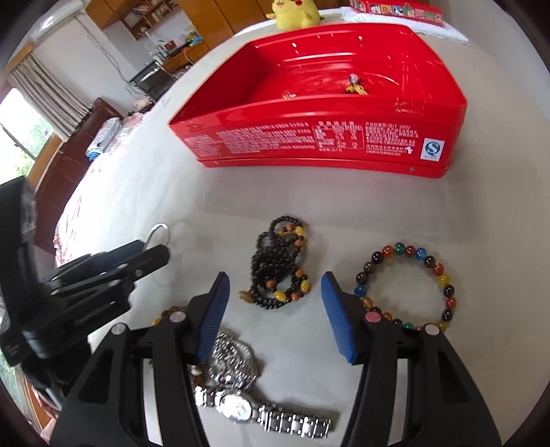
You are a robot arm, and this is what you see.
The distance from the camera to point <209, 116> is 14.4 centimetres.
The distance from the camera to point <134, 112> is 193.7 centimetres.
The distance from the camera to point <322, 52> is 23.4 centimetres.
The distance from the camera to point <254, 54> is 25.7 centimetres.
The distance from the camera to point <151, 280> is 18.2 centimetres.
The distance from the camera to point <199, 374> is 12.0 centimetres.
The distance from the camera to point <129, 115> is 191.7 centimetres.
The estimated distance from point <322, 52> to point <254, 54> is 10.9 centimetres.
